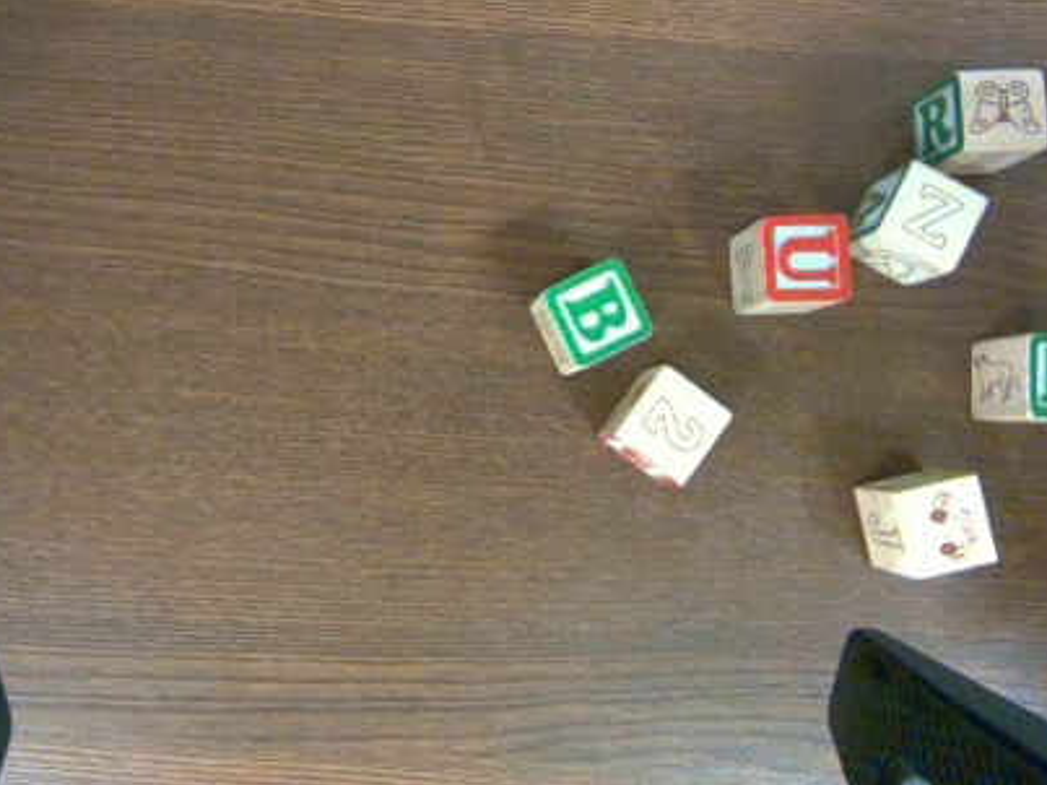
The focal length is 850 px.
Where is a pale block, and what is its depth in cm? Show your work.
Position in the image: (668, 422)
Endpoints: (627, 397), (704, 455)
Apparent size = √((704 − 627)² + (455 − 397)²) = 96 px
Real size ≈ 3.3 cm
Depth = focal length × real size / apparent size = 850 × 3.3 / 96 = 29.2 cm
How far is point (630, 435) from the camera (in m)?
0.29
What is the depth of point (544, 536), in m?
0.32
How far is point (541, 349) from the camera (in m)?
0.32
